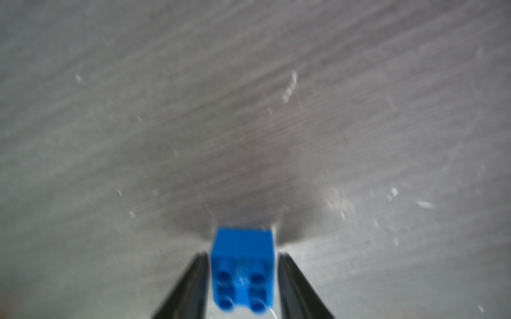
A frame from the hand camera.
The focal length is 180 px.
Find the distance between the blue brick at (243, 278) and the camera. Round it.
9 cm
